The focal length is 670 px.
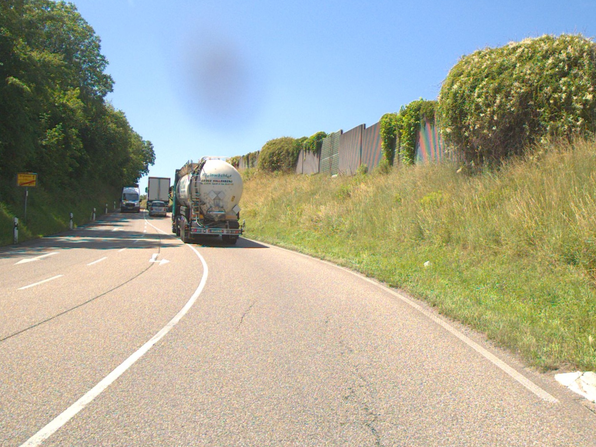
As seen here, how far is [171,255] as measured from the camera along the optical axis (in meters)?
22.9

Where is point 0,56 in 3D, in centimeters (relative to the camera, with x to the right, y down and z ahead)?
(-1585, -851, 3657)

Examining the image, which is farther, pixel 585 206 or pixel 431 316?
pixel 585 206

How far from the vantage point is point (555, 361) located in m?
6.59

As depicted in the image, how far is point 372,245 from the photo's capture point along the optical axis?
24.6 m

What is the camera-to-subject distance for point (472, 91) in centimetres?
2256

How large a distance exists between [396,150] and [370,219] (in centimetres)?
1307

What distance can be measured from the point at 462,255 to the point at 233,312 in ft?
27.4

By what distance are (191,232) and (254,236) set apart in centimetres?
712

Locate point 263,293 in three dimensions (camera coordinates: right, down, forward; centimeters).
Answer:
(-64, 126, 1282)

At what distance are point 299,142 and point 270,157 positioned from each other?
5.25 metres

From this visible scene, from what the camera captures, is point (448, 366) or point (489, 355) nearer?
point (448, 366)

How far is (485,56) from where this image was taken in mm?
22760

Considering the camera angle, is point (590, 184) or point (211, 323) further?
point (590, 184)

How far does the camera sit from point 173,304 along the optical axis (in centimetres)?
1123

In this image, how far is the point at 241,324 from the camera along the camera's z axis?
9149 mm

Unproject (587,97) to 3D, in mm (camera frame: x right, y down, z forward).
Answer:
(8557, -3534, 19209)

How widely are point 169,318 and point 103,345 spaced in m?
2.06

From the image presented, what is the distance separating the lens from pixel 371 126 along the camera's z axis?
4440 centimetres

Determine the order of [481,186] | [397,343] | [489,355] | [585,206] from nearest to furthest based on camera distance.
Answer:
[489,355], [397,343], [585,206], [481,186]

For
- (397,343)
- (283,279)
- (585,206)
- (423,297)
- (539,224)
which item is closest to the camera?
(397,343)

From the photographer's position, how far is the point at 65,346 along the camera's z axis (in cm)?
765

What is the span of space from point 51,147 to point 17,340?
42663 millimetres
